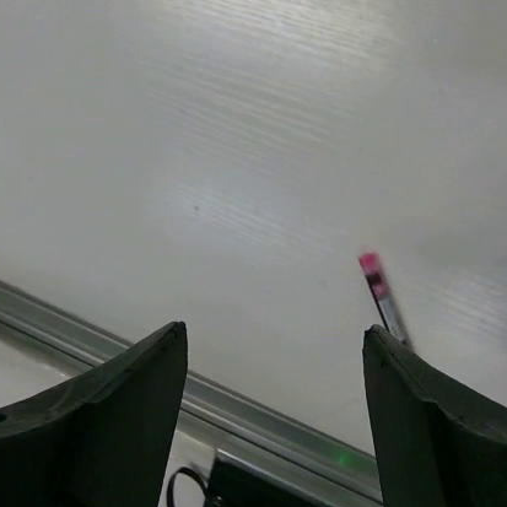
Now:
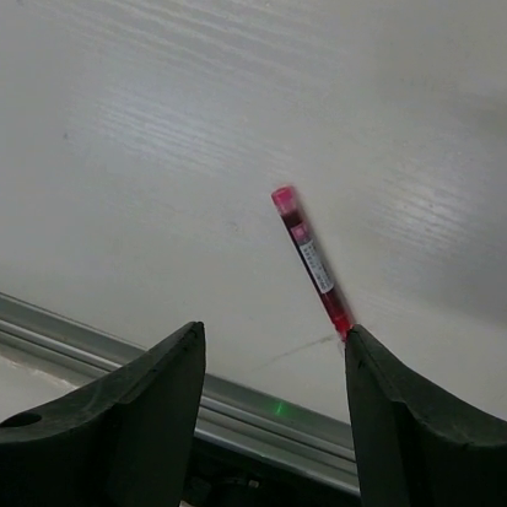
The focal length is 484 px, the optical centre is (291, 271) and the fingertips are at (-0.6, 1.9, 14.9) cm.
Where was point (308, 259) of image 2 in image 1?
[385, 312]
